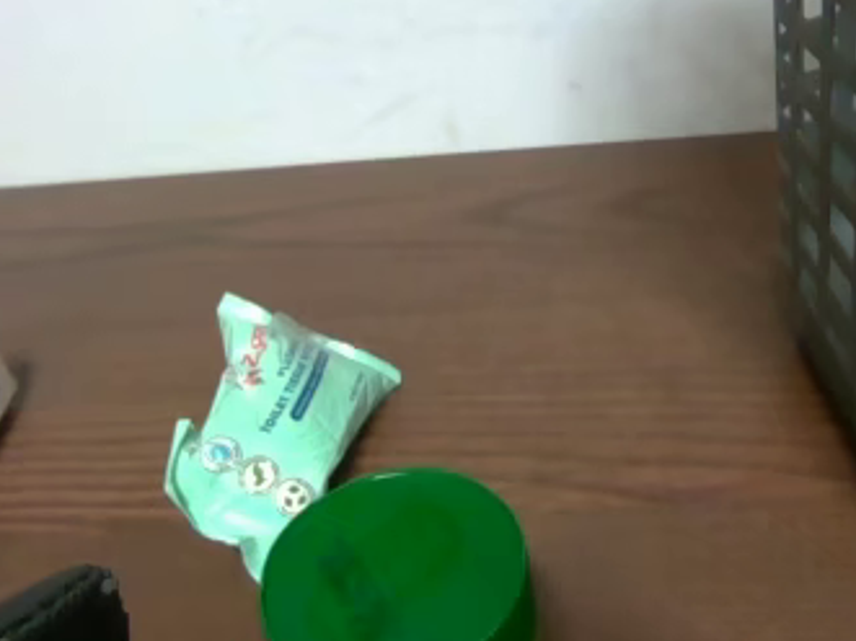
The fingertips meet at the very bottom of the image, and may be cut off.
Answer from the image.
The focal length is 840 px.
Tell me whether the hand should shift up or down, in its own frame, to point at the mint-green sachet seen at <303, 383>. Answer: down
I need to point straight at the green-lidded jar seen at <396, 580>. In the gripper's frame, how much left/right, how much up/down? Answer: left by 30 millimetres and down by 74 millimetres
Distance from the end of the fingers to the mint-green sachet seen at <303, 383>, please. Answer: 260 millimetres
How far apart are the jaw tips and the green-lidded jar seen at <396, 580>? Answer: 116 millimetres
